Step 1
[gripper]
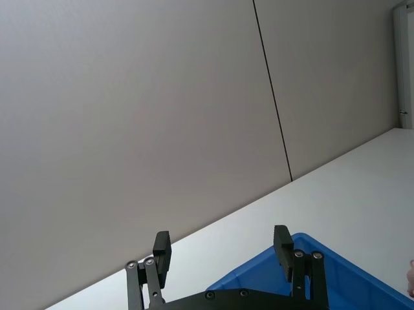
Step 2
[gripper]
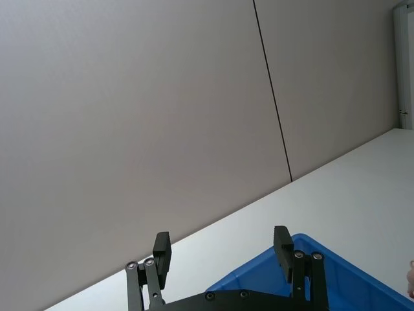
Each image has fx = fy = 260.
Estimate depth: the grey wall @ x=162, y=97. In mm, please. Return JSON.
{"answer_mm": 518}
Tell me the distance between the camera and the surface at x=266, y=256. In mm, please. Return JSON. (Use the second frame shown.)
{"answer_mm": 365}
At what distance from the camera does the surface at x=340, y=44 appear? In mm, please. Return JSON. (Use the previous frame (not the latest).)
{"answer_mm": 656}
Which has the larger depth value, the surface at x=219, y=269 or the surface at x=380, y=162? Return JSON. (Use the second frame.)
{"answer": "surface at x=380, y=162"}
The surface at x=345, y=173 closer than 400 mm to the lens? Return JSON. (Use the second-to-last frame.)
{"answer": false}
